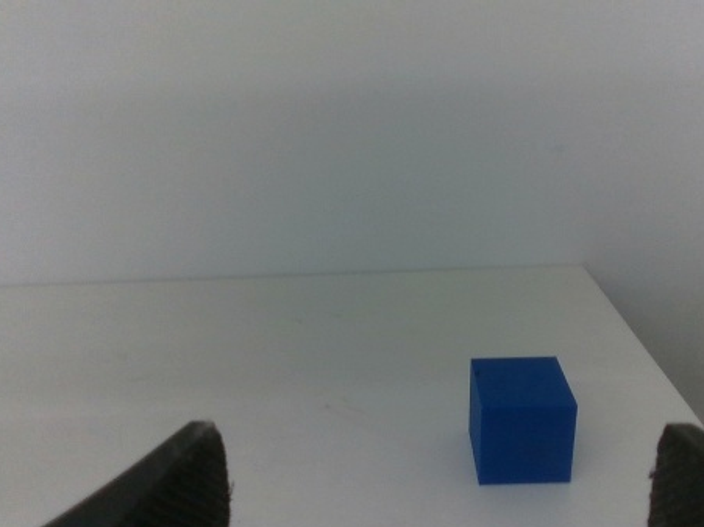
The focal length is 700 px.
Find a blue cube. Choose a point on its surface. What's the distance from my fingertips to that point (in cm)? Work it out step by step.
Where the fingertips would meet: pixel (439, 474), depth ≈ 11.9 cm
Blue cube: pixel (522, 421), depth ≈ 36.4 cm
Forward = object depth − fingertip depth = 36.4 − 11.9 = 24.5 cm
Right of the fingertips ≈ 5.8 cm
Down from the fingertips ≈ 3.9 cm
Straight-line distance = √(forward² + right² + down²) = √(24.5² + 5.8² + 3.9²) = 25.5 cm
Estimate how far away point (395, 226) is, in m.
0.650
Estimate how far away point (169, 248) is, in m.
0.651
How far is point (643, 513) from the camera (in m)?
0.361
